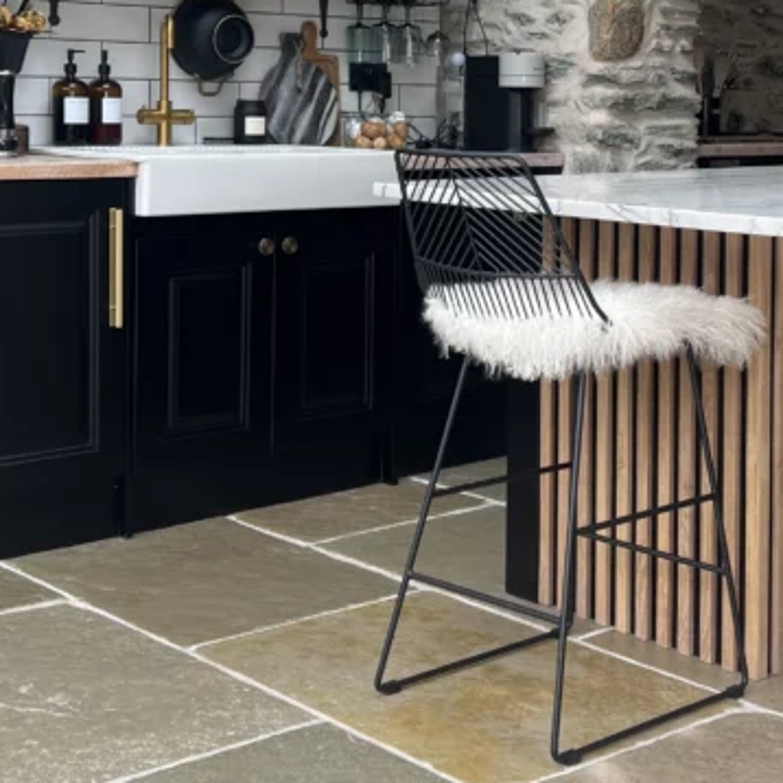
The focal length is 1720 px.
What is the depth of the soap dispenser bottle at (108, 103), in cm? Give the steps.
Edges: (105, 50), (106, 146)
True size ≈ 27.3 cm
Apparent size = √((106 - 105)² + (146 - 50)²) = 96 px
Distance from the camera = focal length · true size / apparent size = 1720 · 27.3 / 96 = 489.1 cm
